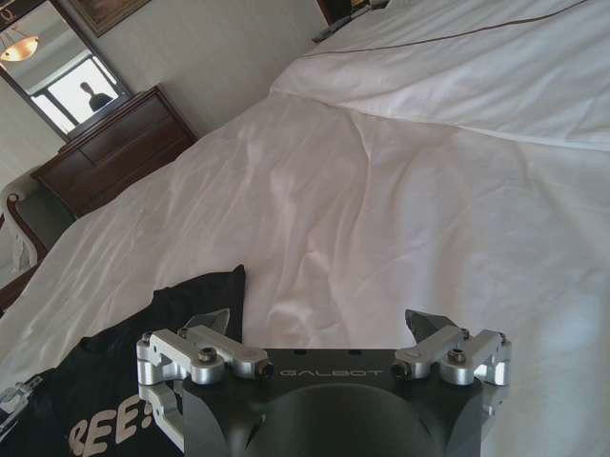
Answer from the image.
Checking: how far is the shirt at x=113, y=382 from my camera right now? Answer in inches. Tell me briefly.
Depth: 20.7 inches.

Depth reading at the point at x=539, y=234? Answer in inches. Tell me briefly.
About 14.1 inches.

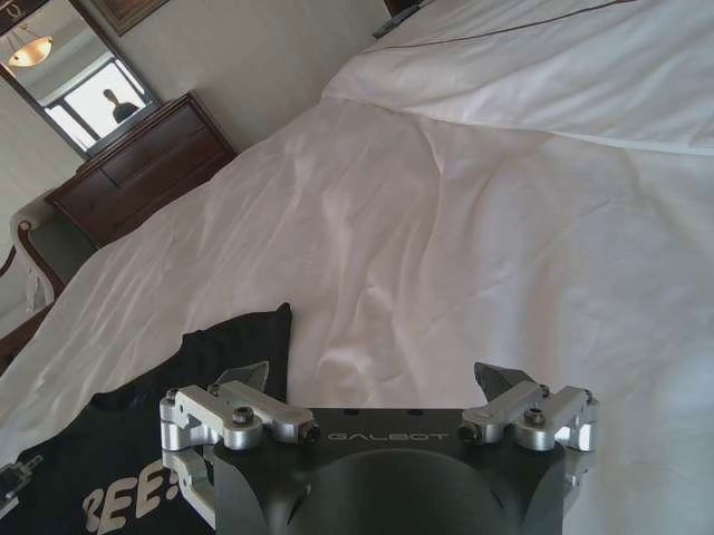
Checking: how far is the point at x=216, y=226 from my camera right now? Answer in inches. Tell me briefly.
Depth: 40.3 inches.

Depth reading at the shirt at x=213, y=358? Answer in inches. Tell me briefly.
About 22.6 inches.

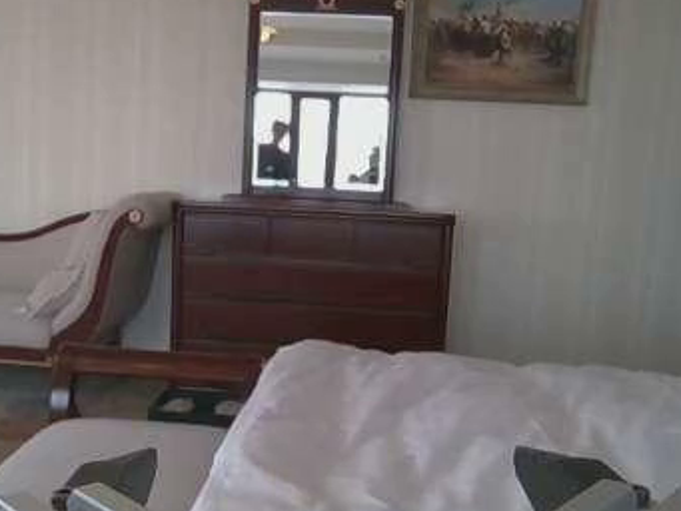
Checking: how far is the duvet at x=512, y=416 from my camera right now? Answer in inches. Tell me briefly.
Depth: 51.2 inches.

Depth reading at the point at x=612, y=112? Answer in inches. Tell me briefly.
About 143.6 inches.

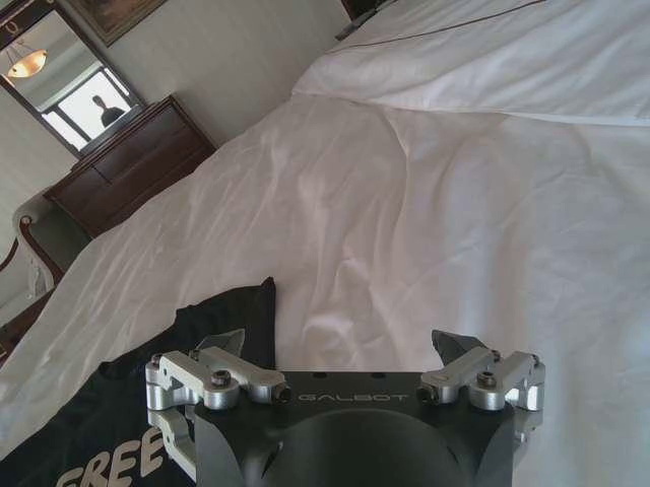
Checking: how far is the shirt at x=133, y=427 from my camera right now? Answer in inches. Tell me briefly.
Depth: 19.3 inches.

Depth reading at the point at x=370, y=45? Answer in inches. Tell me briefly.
About 41.5 inches.

